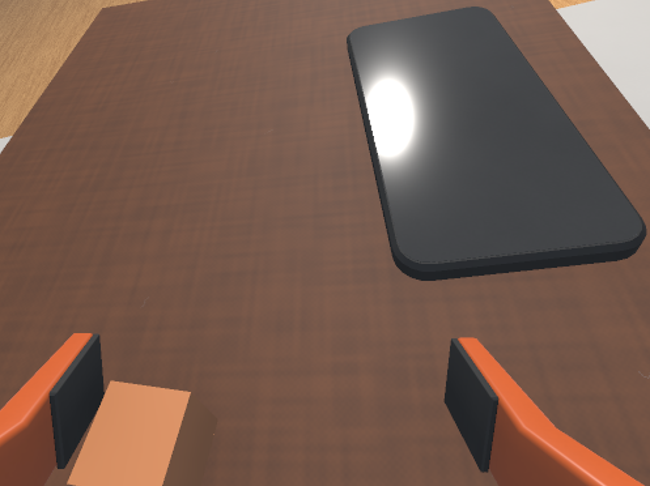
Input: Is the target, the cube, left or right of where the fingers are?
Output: Left
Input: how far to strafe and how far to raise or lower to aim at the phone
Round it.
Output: Right by 7 cm and up by 4 cm
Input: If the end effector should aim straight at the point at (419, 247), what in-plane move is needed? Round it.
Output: Right by 4 cm and up by 2 cm
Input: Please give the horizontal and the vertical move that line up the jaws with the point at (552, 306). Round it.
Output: Right by 7 cm and up by 1 cm
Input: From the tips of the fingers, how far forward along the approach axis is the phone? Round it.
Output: ~5 cm
